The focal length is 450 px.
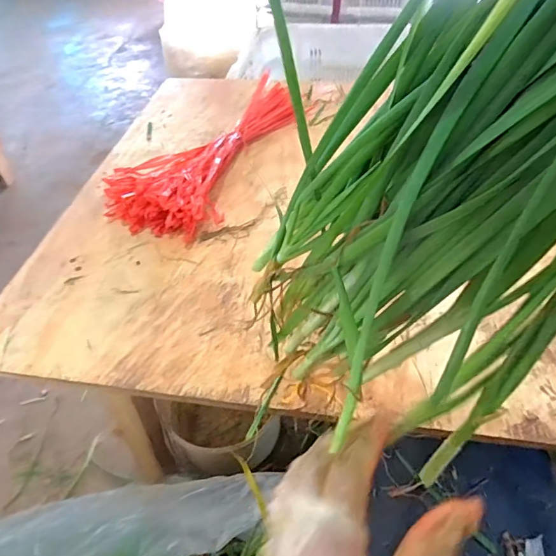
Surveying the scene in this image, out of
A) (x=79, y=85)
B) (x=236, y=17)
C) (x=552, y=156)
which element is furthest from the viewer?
(x=79, y=85)

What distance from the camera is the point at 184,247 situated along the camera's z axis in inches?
19.69

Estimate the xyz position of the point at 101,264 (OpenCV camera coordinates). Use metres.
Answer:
(-0.192, -0.015, 0.491)

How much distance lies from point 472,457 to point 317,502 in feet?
0.843

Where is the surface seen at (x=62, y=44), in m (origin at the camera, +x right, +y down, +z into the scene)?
(-1.125, -1.221, 2.362)

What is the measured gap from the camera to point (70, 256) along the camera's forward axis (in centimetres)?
50.4

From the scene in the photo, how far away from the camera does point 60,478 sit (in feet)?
2.755

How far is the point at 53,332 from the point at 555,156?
42.6 centimetres

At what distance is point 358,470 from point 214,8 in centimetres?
190.7

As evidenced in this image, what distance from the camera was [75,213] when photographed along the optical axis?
1.845 feet

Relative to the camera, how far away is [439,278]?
7.70 inches

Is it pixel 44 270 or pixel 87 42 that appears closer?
pixel 44 270

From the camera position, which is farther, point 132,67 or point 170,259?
point 132,67

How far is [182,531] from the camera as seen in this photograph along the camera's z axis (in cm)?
42.8

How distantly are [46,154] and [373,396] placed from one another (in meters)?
1.610

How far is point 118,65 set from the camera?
2.094 m

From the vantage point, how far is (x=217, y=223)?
1.722ft

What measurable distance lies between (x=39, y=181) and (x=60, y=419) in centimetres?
93.0

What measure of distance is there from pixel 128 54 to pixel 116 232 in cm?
195.0

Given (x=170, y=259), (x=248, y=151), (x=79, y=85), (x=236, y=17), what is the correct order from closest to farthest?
(x=170, y=259) → (x=248, y=151) → (x=236, y=17) → (x=79, y=85)

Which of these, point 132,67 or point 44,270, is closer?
point 44,270

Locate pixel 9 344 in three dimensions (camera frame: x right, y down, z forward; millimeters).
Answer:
(-256, 63, 431)

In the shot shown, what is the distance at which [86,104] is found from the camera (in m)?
1.838
